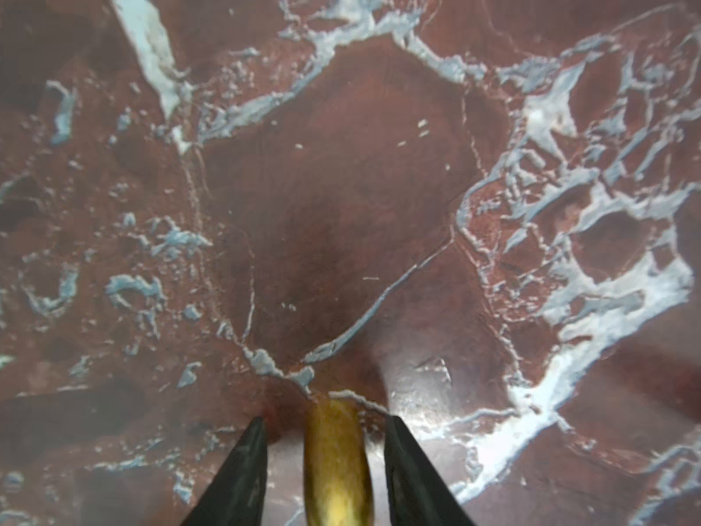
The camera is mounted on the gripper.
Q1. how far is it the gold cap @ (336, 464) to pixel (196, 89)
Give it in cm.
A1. 10.5 centimeters

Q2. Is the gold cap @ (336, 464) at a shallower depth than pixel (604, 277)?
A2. Yes

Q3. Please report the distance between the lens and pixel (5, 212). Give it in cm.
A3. 7.9 centimeters

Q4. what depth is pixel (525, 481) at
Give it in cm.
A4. 11.1 centimeters

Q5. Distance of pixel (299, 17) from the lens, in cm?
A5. 8.4 centimeters

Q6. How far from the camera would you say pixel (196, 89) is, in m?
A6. 0.083 meters

